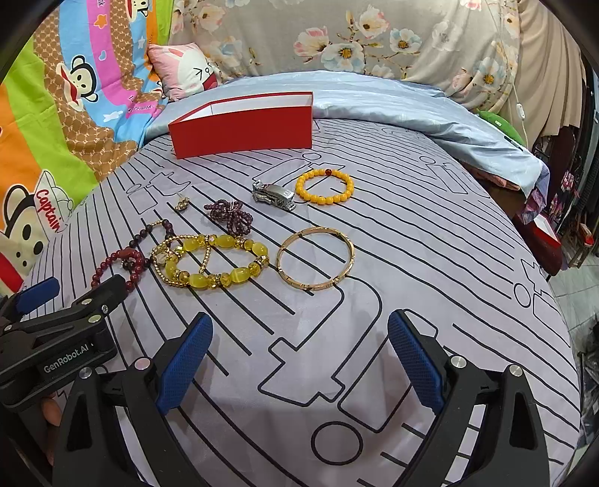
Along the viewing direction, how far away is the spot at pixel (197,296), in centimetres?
about 14.9 centimetres
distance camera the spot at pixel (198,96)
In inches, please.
about 28.2 inches
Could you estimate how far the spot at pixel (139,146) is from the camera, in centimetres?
about 43.6 centimetres
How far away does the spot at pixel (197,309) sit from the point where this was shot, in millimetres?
about 142 millimetres
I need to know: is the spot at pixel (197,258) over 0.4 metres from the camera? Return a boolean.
false
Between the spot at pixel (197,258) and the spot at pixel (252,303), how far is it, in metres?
about 0.067 metres
